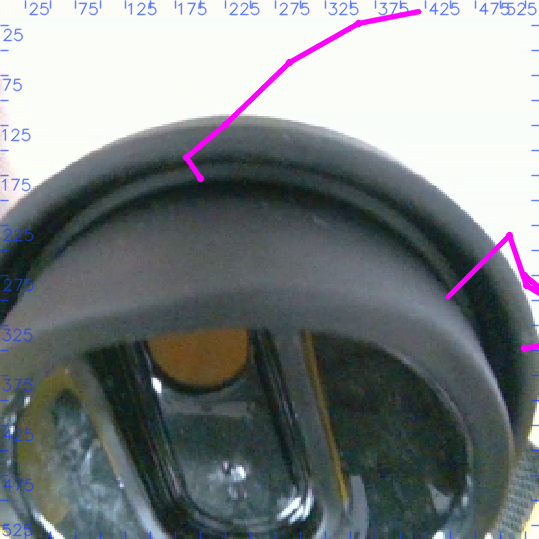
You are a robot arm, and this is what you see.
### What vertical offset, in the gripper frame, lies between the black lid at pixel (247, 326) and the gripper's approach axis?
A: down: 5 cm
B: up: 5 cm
B

